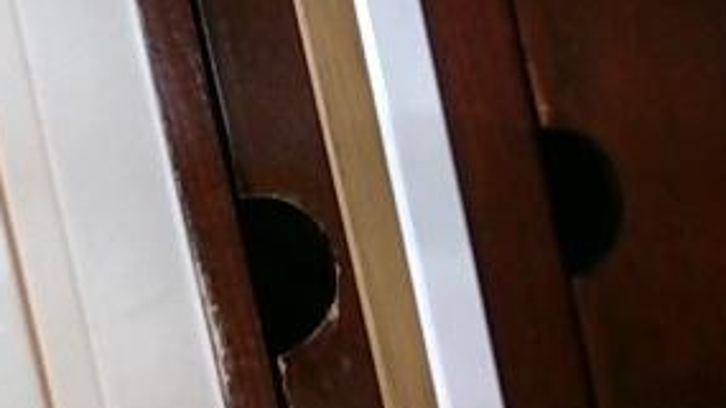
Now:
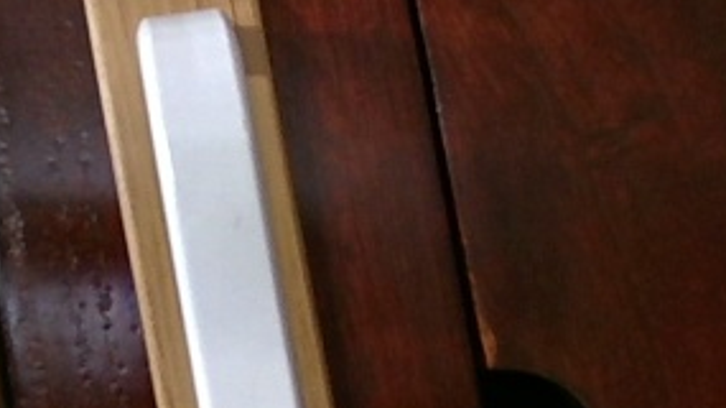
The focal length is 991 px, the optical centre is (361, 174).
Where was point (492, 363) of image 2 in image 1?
[545, 123]
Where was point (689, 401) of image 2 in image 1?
[676, 149]
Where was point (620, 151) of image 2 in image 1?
out of view
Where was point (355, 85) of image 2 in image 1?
out of view
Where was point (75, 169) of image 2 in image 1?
out of view
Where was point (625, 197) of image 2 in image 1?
[631, 10]
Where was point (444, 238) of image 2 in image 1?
[511, 37]
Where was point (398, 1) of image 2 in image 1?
out of view
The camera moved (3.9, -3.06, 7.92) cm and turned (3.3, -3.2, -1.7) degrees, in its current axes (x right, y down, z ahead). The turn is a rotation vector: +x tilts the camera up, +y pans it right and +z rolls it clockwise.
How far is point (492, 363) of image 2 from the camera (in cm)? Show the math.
In image 1: (545, 123)
Lens distortion: small
With the camera's turn undone = (545, 123) rotated by (-3.3, 3.2, 1.7) degrees = (603, 186)
Parallax in y = 186 - 363 = -177 px
Pixels from centre = 186 - 174 = 12 px
Depth = (focal length * move down - pixels from centre * move ahead) / parallax = (991 * (-3.06) - 12 * 7.92) / (-177) = (-3032.46 - 95.04) / (-177) = -3127.5 / (-177) = 17.7 cm
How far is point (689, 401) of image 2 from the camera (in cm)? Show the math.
In image 1: (676, 149)
Lens distortion: small
With the camera's turn undone = (676, 149) rotated by (-3.3, 3.2, 1.7) degrees = (738, 217)
Parallax in y = 217 - 401 = -184 px
Pixels from centre = 217 - 174 = 43 px
Depth = (focal length * move down - pixels from centre * move ahead) / parallax = (991 * (-3.06) - 43 * 7.92) / (-184) = (-3032.46 - 340.56) / (-184) = -3373.02 / (-184) = 18.3 cm
